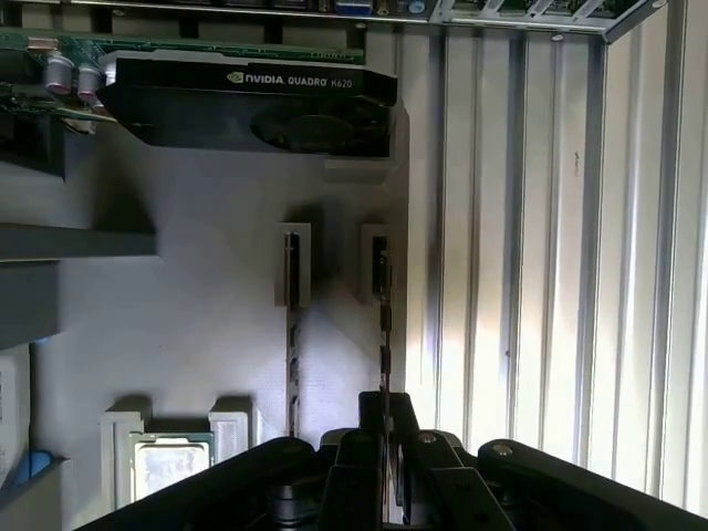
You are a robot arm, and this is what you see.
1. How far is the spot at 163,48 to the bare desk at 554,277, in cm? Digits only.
19.2
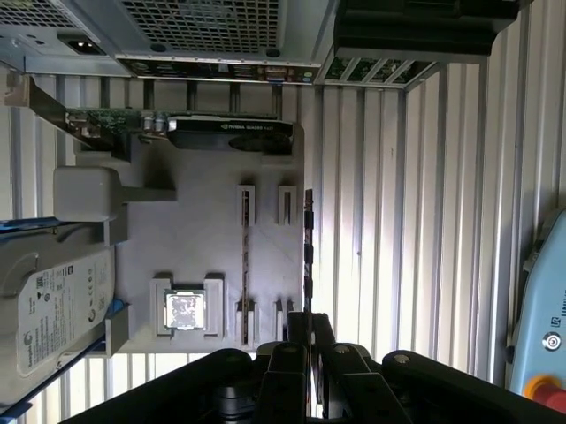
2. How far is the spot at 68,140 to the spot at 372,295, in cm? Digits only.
31.9
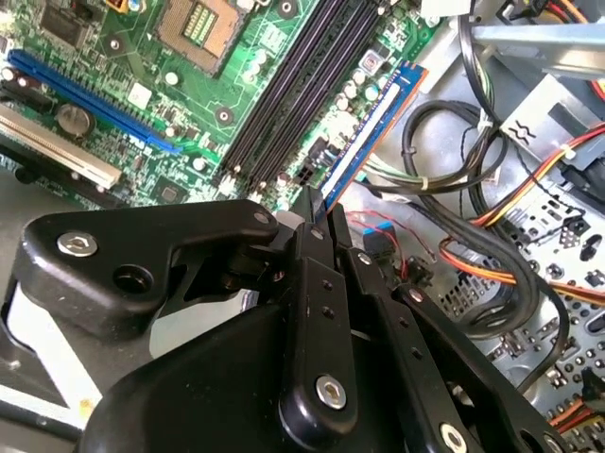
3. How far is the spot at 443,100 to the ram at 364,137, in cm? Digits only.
12.4
